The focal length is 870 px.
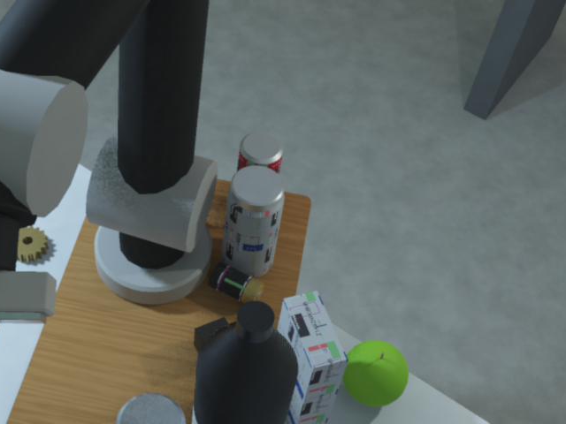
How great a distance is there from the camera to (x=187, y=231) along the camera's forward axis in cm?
94.1

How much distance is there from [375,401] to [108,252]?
36.1 centimetres

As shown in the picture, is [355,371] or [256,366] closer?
[256,366]

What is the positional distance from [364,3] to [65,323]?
1.83 metres

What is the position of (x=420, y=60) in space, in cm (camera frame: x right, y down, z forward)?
(38.8, -42.8, 246.4)

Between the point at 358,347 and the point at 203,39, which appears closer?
the point at 203,39

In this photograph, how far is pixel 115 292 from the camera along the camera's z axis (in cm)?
104.3

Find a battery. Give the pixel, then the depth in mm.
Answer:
(235,283), 1041 mm

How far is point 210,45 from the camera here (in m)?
2.40

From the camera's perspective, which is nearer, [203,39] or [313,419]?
[203,39]

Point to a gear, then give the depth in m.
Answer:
(34, 245), 1.063 m

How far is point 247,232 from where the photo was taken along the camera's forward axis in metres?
1.01

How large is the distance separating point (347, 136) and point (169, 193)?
135.1cm

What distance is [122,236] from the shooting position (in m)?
1.01

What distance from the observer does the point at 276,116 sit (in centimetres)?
225.9

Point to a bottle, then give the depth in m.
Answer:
(245, 371), 0.703 m

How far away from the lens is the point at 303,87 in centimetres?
233.9

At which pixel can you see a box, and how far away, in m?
(312, 358), 0.838 m

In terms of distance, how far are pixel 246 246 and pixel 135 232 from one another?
13.7 cm

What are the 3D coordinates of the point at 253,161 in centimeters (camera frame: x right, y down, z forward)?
(-3.5, -6.1, 103.3)

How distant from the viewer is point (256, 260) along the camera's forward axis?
1.05 m
